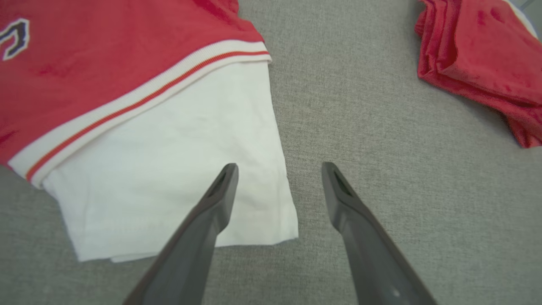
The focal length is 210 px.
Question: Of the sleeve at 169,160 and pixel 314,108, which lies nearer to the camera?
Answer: the sleeve at 169,160

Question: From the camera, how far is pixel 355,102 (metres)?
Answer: 0.158 m

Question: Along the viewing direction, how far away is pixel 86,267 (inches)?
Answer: 4.1 in

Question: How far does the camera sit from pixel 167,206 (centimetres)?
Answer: 11.4 cm

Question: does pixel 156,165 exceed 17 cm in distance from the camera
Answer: nope

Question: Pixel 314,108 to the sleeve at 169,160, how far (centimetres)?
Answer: 10.1 cm

